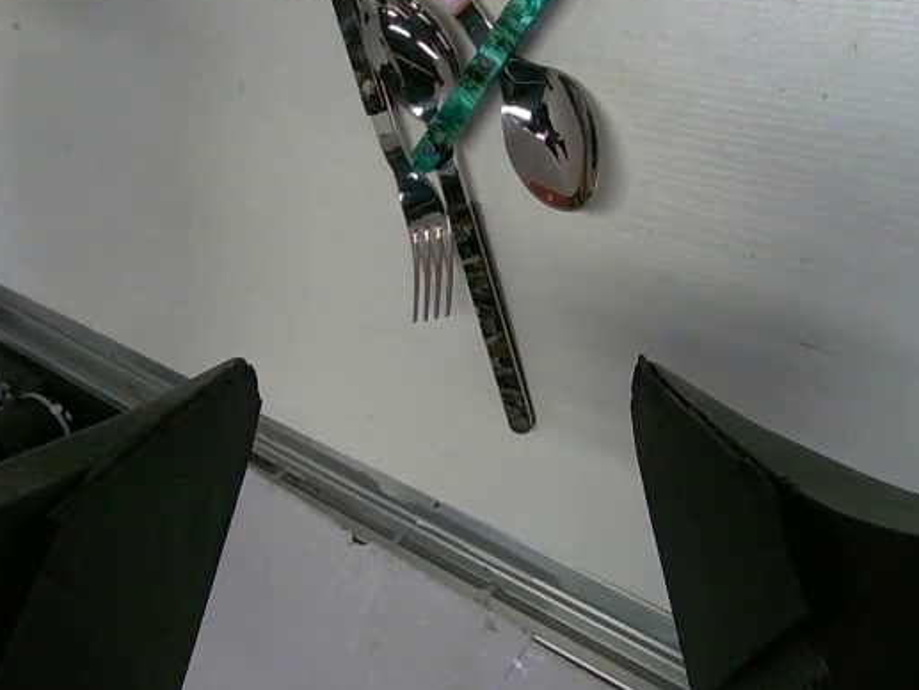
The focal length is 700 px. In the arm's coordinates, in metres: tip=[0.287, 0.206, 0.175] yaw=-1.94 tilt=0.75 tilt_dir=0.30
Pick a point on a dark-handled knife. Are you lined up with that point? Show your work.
Dark-handled knife: at (480, 312)
Spot straight below the gripper: (656, 229)
Error right in the image ~ -0.077 m
Error up in the image ~ -0.048 m
Image right, in the arm's axes = (cos(yaw), sin(yaw)) = (cos(-1.94), sin(-1.94)) = (-0.361, -0.933)
Image up, in the arm's axes = (-sin(yaw), cos(yaw)) = (0.933, -0.361)
Move = error right * image right + error up * image up = -0.077 * (-0.361, -0.933) + (-0.048) * (0.933, -0.361) = (-0.017, 0.089) m
Goal = tip + move = (0.287, 0.206) + (-0.017, 0.089) = (0.270, 0.295) m
Distance to move = sqrt((-0.017)**2 + 0.089**2) = 0.091 m
Lined up (within 0.02 m)? 0.091 >= 0.02, so no
